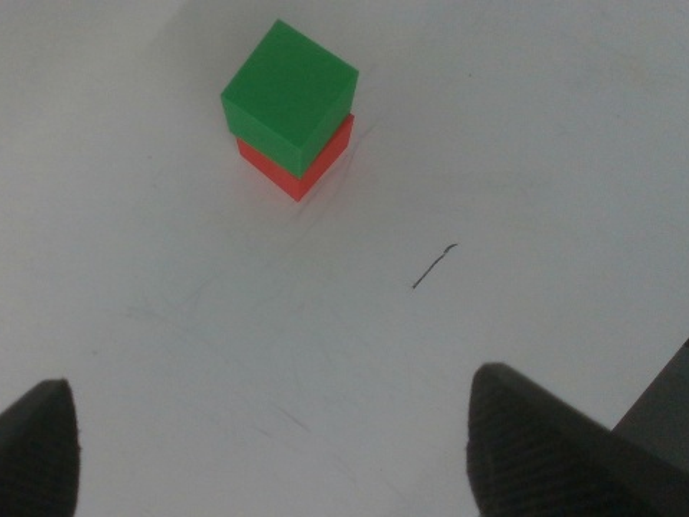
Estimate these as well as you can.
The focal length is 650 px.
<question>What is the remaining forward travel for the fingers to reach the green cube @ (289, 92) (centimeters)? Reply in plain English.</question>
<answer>The green cube @ (289, 92): 21.9 centimetres.</answer>
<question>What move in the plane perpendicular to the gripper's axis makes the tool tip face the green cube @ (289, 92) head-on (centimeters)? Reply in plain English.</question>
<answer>About 1.2 centimetres right and 3.0 centimetres up.</answer>
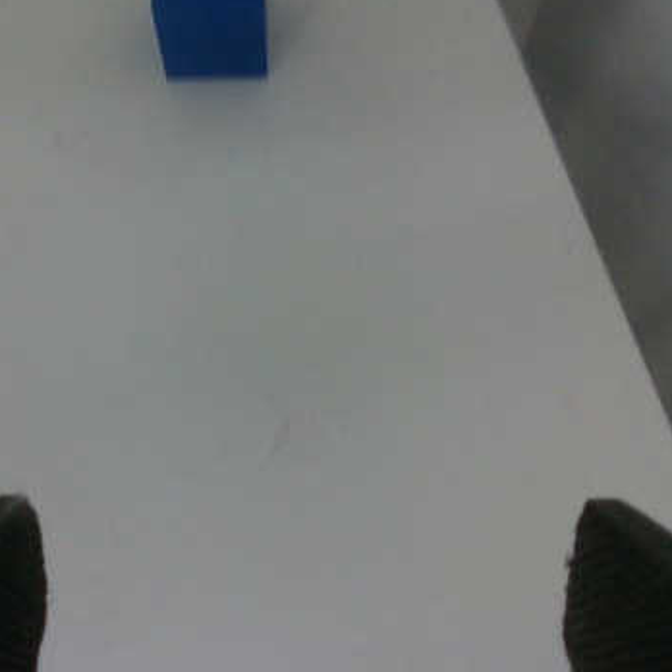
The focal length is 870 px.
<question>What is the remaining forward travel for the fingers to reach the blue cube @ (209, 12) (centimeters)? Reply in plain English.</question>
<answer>The blue cube @ (209, 12): 30.5 centimetres.</answer>
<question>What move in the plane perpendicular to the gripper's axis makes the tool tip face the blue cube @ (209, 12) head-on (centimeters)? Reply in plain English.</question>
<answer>About 2.8 centimetres left and 7.0 centimetres up.</answer>
